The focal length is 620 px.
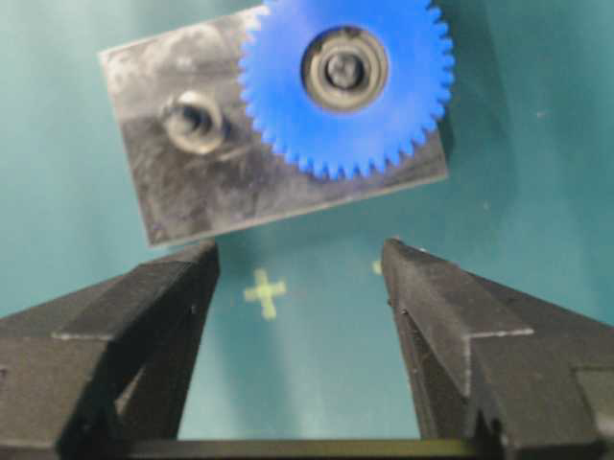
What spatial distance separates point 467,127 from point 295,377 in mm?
156

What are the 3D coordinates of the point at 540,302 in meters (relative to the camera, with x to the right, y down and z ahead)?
(0.040, 0.011, 0.104)

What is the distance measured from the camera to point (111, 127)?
33.4 cm

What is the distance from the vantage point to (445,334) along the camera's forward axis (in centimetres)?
10.3

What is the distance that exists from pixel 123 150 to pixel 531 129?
21.1cm

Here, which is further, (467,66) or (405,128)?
(467,66)

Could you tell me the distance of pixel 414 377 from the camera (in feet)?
0.414

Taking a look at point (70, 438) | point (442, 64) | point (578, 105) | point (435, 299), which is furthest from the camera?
point (578, 105)

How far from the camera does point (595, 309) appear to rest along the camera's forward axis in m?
0.309

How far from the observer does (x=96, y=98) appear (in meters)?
0.335

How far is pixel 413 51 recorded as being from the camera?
0.793 feet

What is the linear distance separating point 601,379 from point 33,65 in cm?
33.7

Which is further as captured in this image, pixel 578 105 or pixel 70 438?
pixel 578 105

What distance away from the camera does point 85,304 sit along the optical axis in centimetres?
10.2

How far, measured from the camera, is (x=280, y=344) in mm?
328

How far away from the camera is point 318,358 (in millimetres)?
326

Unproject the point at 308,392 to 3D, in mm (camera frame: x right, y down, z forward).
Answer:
(3, 81, 327)

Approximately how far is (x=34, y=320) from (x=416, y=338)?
74 millimetres

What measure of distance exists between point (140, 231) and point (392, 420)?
6.54 inches

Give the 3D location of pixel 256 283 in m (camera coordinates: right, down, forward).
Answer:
(-0.024, 0.023, 0.328)

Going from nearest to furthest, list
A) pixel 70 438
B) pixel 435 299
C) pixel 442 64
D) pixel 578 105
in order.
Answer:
pixel 70 438 → pixel 435 299 → pixel 442 64 → pixel 578 105

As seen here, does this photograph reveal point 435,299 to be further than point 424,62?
No

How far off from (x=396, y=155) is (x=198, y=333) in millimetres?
135
